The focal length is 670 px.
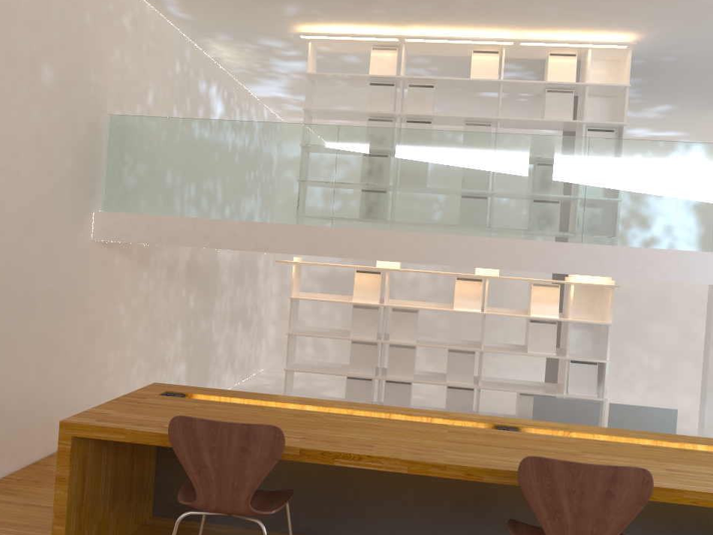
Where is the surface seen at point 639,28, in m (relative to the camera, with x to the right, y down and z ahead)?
(2.33, -1.97, 5.43)

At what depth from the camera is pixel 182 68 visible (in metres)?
6.52

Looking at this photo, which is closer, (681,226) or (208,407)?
(208,407)

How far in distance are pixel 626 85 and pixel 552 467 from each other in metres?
4.63

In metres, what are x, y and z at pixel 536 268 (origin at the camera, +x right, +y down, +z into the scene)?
(1.27, 0.00, 4.67)

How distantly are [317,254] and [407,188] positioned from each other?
2.69ft

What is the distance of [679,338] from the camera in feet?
31.5

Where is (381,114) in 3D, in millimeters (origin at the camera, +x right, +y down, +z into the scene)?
(228, -1388, 6014)

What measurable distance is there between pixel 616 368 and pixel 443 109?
4558mm

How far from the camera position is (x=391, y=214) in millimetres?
4919

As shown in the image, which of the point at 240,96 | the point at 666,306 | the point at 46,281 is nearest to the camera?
the point at 46,281

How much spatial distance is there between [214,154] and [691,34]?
13.3 feet

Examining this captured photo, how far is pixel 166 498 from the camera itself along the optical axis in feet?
10.0

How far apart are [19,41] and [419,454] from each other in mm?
3585

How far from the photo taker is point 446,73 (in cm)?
716

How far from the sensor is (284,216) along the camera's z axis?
5026 millimetres

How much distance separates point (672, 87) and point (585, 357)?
10.7ft

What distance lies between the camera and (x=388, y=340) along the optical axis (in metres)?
6.10

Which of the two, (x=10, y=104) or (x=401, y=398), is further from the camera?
(x=401, y=398)

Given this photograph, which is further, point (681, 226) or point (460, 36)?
point (460, 36)

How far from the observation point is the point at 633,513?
196cm

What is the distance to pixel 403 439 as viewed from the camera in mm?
2411

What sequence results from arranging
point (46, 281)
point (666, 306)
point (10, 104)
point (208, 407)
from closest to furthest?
point (208, 407), point (10, 104), point (46, 281), point (666, 306)
